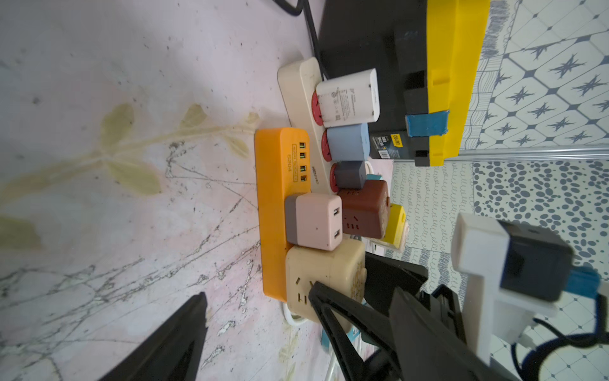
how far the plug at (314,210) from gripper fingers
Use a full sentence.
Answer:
Measured at the fingertips, my distance to the plug at (314,210) is 8 cm.
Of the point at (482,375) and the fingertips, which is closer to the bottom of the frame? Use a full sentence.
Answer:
The point at (482,375) is nearer the bottom of the frame than the fingertips.
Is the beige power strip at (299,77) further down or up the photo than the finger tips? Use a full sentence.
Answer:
The beige power strip at (299,77) is further up in the photo.
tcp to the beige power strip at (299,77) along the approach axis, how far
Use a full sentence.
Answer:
The remaining forward travel before the fingers are even with the beige power strip at (299,77) is 17 cm.
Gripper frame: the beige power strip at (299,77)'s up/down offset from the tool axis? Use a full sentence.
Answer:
In the tool frame, the up-or-down offset from the tool line to the beige power strip at (299,77) is 8 cm up.
